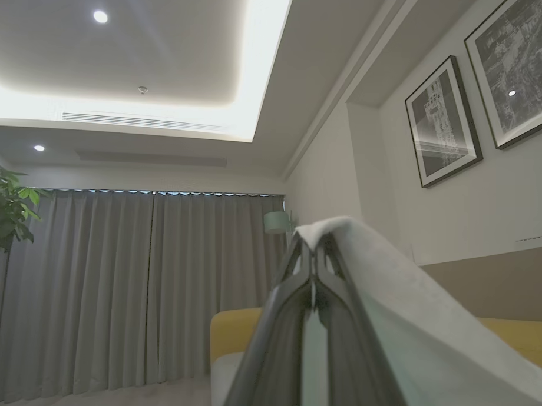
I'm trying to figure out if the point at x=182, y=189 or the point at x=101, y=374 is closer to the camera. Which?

The point at x=101, y=374.

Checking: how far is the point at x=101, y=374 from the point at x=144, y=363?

39 centimetres.

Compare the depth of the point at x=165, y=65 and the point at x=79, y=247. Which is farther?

The point at x=79, y=247.

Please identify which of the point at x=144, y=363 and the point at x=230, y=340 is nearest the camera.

The point at x=230, y=340.

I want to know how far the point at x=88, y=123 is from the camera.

282 centimetres.

